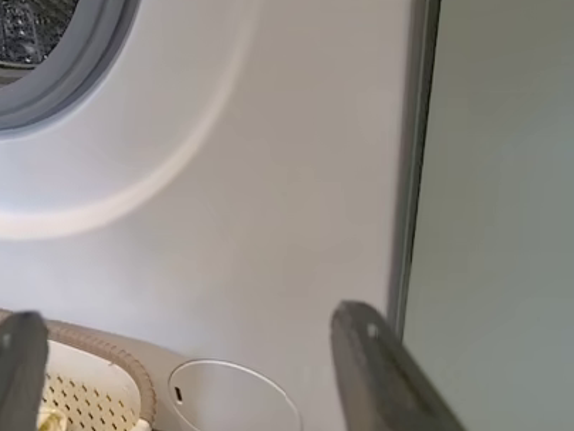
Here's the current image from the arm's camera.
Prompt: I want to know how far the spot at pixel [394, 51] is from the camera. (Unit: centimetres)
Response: 33.6 cm

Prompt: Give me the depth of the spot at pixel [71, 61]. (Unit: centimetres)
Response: 40.7 cm

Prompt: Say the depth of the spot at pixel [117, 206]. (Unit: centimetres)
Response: 44.9 cm

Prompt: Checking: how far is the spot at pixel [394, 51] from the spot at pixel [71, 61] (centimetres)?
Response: 19.1 cm

